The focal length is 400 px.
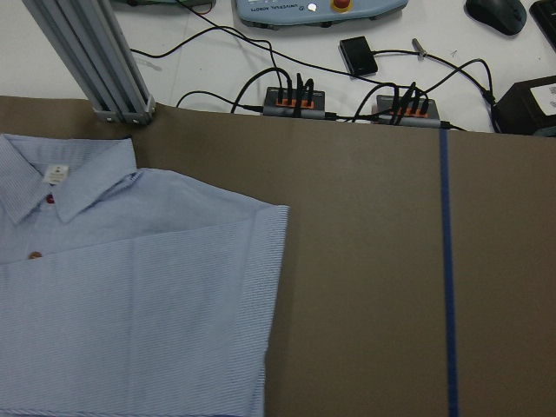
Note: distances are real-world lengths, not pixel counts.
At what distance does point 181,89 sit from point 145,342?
16.08 inches

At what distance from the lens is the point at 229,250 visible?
45.5cm

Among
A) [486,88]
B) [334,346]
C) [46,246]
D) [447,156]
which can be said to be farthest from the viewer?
[486,88]

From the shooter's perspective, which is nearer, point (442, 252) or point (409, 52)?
point (442, 252)

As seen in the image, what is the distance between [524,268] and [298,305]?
10.21 inches

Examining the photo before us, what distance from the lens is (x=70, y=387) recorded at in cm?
40.0

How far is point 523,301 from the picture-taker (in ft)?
1.443

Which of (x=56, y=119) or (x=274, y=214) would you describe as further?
(x=56, y=119)

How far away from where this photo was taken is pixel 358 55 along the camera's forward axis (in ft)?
2.196

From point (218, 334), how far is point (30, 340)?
0.637 ft

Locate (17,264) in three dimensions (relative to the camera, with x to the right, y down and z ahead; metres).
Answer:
(-0.290, 0.064, 0.444)

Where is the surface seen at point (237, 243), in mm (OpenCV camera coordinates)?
(-47, 42, 458)

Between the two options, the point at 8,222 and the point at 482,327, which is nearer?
the point at 482,327

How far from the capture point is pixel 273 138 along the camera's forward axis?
1.664ft

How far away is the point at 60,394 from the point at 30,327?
7.7cm

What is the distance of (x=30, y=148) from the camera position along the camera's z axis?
49.4 centimetres

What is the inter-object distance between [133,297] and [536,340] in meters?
0.433

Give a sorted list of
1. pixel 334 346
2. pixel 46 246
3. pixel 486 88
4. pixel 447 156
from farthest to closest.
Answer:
pixel 486 88 → pixel 447 156 → pixel 46 246 → pixel 334 346

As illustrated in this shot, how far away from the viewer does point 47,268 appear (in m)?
0.443

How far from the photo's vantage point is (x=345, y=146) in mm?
505

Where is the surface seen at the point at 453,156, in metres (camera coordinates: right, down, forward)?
(0.217, -0.063, 0.502)

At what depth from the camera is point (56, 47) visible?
0.388 meters

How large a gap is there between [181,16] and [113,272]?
0.490 meters
